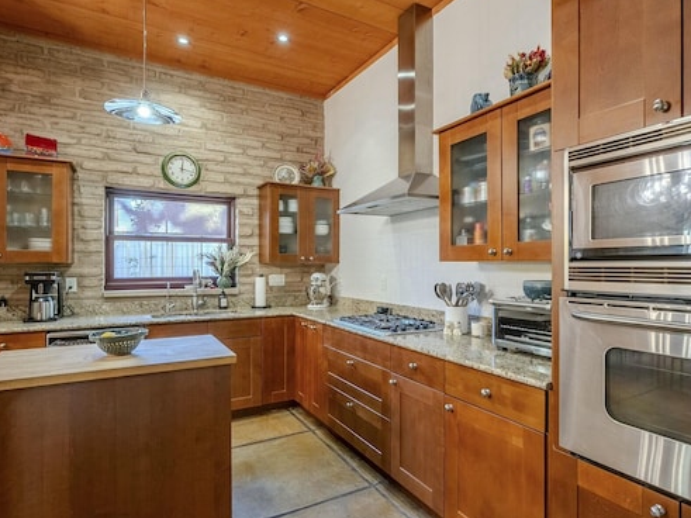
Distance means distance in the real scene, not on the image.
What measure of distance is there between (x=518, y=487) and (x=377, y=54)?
3540mm

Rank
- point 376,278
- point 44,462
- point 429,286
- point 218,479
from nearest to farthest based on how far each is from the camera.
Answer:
point 44,462, point 218,479, point 429,286, point 376,278

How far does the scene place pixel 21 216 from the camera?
3.31m

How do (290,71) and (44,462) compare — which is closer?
(44,462)

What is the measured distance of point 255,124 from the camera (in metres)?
4.40

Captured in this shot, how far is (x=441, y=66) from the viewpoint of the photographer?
3.04m

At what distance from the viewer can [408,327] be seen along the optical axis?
276 centimetres

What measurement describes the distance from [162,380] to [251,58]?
3122 mm

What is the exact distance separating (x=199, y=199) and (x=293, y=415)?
235 centimetres

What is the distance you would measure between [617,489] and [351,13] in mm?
3324

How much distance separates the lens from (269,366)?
3.77 m

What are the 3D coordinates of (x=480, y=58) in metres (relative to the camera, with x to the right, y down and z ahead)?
(0.91, -1.34, 2.71)

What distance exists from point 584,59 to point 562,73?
0.09 metres

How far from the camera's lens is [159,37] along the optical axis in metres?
3.49

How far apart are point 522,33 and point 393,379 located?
7.22 feet

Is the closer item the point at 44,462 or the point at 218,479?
the point at 44,462

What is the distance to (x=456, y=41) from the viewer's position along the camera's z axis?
9.52ft

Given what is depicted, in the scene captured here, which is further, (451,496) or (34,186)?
(34,186)

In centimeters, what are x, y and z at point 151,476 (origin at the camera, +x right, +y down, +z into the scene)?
(-87, 98, 184)

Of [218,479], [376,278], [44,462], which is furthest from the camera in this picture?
[376,278]

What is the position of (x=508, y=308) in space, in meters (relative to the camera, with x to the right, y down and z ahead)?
(0.81, 0.25, 1.98)

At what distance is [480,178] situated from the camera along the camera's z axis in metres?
2.40

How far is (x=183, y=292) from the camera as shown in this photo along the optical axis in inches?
158
